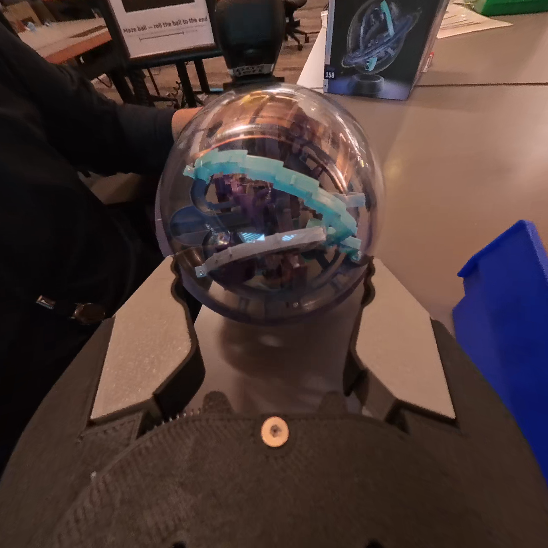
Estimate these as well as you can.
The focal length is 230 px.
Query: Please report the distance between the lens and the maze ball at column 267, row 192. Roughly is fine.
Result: 5 in
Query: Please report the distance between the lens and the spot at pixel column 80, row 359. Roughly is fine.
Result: 3 in
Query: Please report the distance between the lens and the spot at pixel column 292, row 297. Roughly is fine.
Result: 5 in
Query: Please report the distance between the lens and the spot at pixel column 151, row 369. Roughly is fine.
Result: 3 in
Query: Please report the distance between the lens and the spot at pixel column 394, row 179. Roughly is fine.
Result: 12 in
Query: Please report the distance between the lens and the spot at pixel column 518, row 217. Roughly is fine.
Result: 10 in
